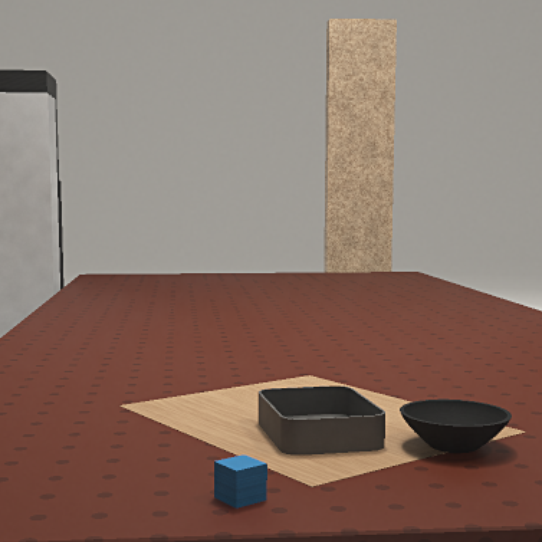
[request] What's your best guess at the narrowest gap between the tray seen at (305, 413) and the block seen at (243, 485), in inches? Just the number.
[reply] 4
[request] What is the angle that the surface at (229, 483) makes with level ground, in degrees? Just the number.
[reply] 90
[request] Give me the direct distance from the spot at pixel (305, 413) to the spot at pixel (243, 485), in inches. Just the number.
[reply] 10
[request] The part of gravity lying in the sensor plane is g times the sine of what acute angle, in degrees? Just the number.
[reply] 85
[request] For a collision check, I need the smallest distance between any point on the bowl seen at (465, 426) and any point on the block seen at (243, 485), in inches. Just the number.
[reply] 7
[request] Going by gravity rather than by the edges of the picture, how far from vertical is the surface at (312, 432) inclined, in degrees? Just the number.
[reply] 0
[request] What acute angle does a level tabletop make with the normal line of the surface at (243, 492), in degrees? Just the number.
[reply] 0
